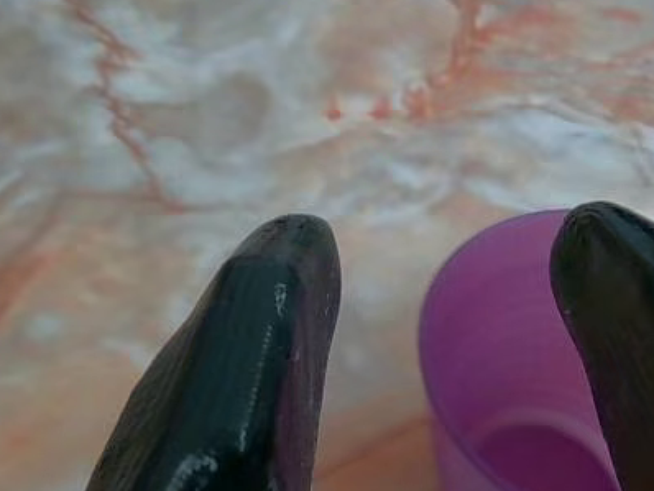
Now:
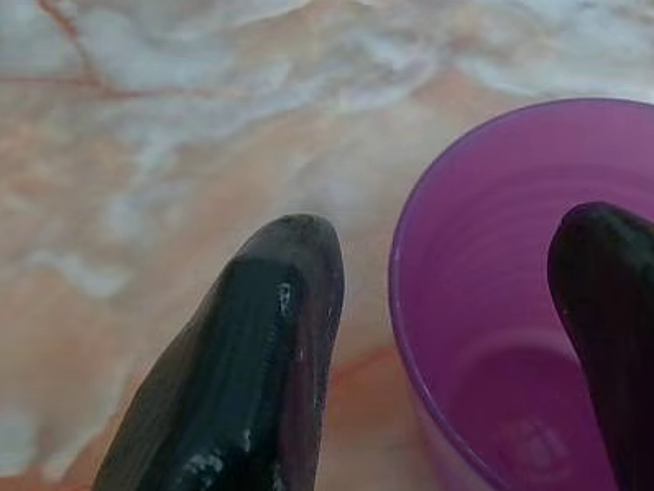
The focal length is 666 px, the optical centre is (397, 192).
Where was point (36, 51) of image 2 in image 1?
[109, 171]
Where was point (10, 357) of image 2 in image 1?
[83, 429]
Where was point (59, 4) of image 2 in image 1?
[130, 132]
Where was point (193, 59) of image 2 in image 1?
[241, 179]
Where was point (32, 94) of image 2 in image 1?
[105, 207]
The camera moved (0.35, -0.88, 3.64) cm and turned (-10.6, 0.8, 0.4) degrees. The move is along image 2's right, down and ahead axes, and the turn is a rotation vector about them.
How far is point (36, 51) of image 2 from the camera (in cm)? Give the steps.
In image 1: (109, 171)
Lens distortion: small
Without the rotation = (109, 171) rotated by (10.6, -0.8, -0.4) degrees = (90, 47)
Disparity in x = 90 - 36 = 54 px
Pixels from centre = 90 - 397 = -307 px
Depth = (focal length · move right - pixels from centre · move ahead) / disparity = (666 · 0.35 - (-307) · 3.64) / 54 = (233.1 - (-1117.48)) / 54 = 1350.58 / 54 = 25.0 cm
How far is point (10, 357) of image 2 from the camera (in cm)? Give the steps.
In image 1: (83, 429)
Lens distortion: small
Without the rotation = (83, 429) rotated by (10.6, -0.8, -0.4) degrees = (88, 300)
Disparity in x = 88 - 10 = 78 px
Pixels from centre = 88 - 397 = -309 px
Depth = (focal length · move right - pixels from centre · move ahead) / disparity = (666 · 0.35 - (-309) · 3.64) / 78 = (233.1 - (-1124.76)) / 78 = 1357.86 / 78 = 17.4 cm
